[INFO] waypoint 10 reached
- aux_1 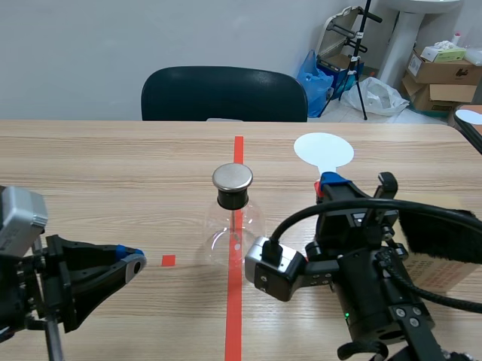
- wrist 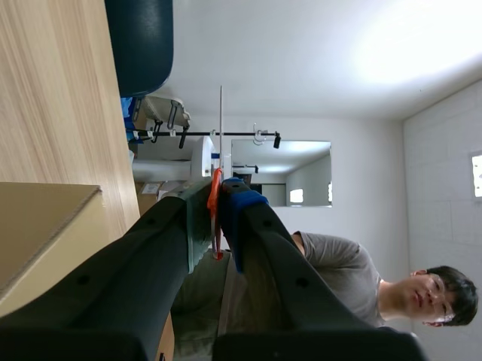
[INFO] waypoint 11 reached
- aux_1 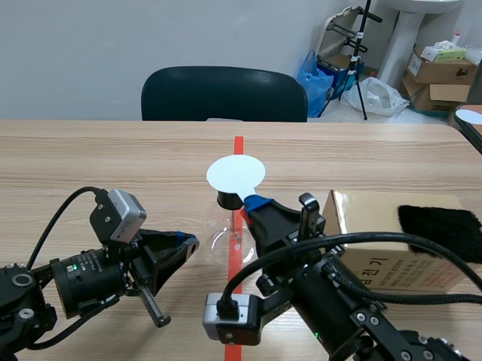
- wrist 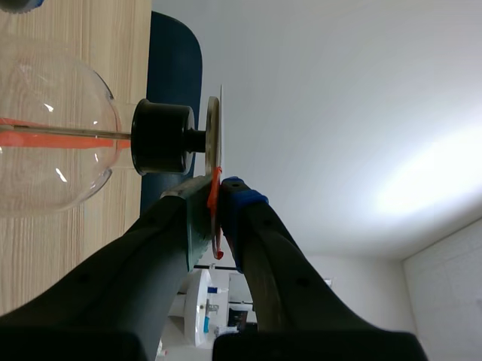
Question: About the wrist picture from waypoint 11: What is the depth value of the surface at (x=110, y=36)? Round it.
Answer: About 0.4 m.

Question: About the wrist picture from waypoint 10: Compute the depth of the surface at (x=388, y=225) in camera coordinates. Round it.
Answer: Around 2.4 m.

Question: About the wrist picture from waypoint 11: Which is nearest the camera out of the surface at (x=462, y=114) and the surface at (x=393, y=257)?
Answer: The surface at (x=462, y=114) is the nearer one.

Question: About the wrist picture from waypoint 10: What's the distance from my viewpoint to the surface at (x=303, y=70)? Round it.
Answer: Roughly 1.7 m from the viewpoint.

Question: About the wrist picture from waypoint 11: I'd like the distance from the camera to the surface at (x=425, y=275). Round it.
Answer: I'd estimate 2.2 m.

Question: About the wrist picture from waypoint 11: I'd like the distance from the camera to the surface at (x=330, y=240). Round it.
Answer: Around 2.2 m.

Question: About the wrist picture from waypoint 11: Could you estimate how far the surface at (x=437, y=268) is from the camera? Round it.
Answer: About 2.1 m.

